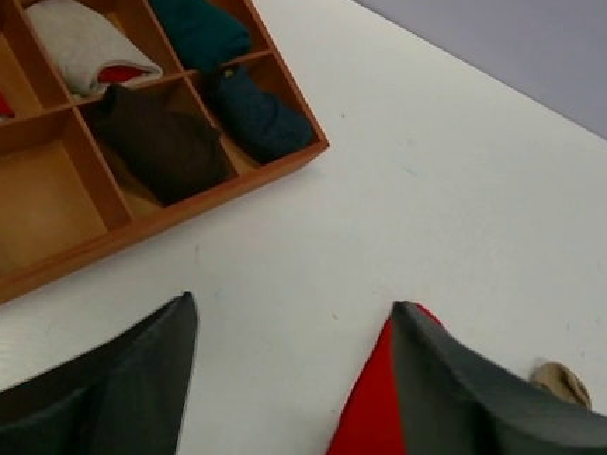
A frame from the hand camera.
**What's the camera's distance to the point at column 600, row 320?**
approximately 64.8 cm

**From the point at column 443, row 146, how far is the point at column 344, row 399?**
approximately 29.7 cm

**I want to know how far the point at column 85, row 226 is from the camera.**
approximately 37.0 cm

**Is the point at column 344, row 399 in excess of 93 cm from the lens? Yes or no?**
no

